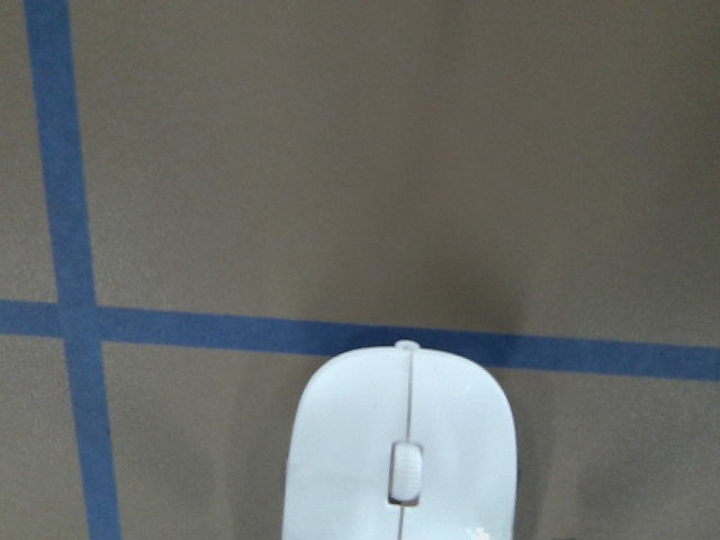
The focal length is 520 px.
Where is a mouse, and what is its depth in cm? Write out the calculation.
Position in the image: (403, 452)
Endpoints: (290, 439), (515, 439)
Span in pixels = 515 - 290 = 225 px
True span ≈ 5.3 cm
Depth = focal length × true span / span in pixels = 520 × 5.3 / 225 = 12.2 cm
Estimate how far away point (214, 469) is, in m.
0.153
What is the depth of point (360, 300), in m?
0.137
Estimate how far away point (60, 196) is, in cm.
13.0
